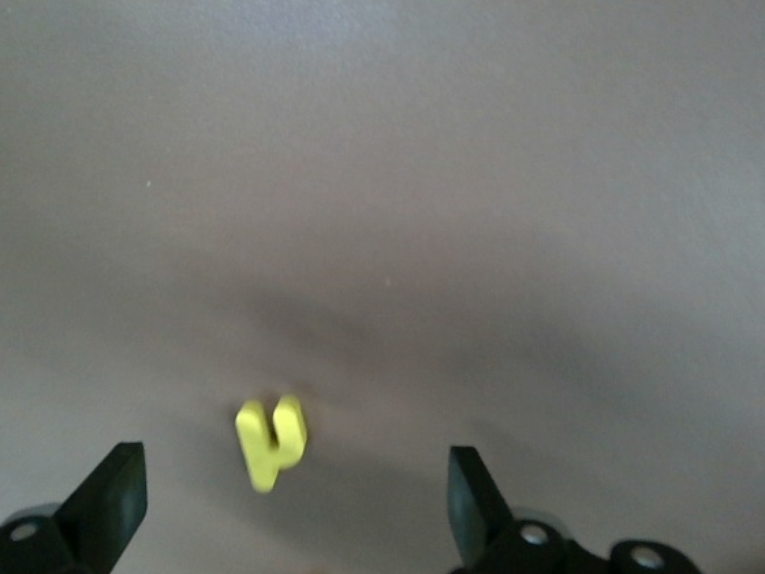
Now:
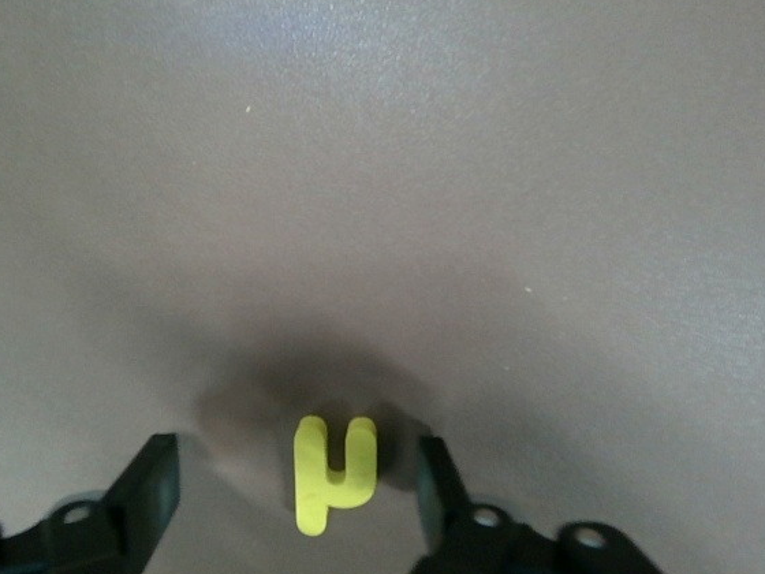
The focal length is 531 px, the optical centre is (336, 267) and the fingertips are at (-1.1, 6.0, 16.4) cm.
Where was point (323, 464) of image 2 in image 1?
[264, 436]
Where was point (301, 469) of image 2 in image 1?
[247, 441]
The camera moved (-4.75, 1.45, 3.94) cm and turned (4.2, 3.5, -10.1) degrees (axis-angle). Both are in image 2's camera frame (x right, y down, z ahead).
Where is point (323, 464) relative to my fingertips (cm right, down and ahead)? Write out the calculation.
Match in image 1: (264, 436)
Lens distortion: small
Corrected for the turn = (264, 436) rotated by (-4.2, -3.5, 10.1) degrees = (195, 463)
Parallax in x = 195 - 323 = -128 px
Pixels from centre = 195 - 336 = -141 px
Depth = (focal length * move right - pixels from centre * move ahead) / parallax = (531 * (-4.75) - (-141) * 3.94) / (-128) = (-2522.25 - (-555.54)) / (-128) = -1966.71 / (-128) = 15.4 cm
Right of the camera = (x - centre x) * depth / focal length = (323 - 336) * 15.4 / 531 = -0.4 cm
Down from the camera = (y - centre y) * depth / focal length = (464 - 267) * 15.4 / 531 = 5.7 cm
Offset = (right, down, depth) - fingertips = (-0.4, 5.7, 15.4) - (-1.1, 6.0, 16.4) = (0.7, -0.3, -1.0) cm
Would closing now pinch that exact spot? yes
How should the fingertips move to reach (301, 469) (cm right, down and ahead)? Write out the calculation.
Match in image 1: (247, 441)
Lens distortion: small
Corrected for the turn = (247, 441) rotated by (-4.2, -3.5, 10.1) degrees = (177, 466)
Parallax in x = 177 - 301 = -124 px
Pixels from centre = 177 - 336 = -159 px
Depth = (focal length * move right - pixels from centre * move ahead) / parallax = (531 * (-4.75) - (-159) * 3.94) / (-124) = (-2522.25 - (-626.46)) / (-124) = -1895.79 / (-124) = 15.3 cm
Right of the camera = (x - centre x) * depth / focal length = (301 - 336) * 15.3 / 531 = -1.0 cm
Down from the camera = (y - centre y) * depth / focal length = (469 - 267) * 15.3 / 531 = 5.8 cm
Offset = (right, down, depth) - fingertips = (-1.0, 5.8, 15.3) - (-1.1, 6.0, 16.4) = (0.1, -0.2, -1.1) cm
Would closing now pinch that exact spot? yes
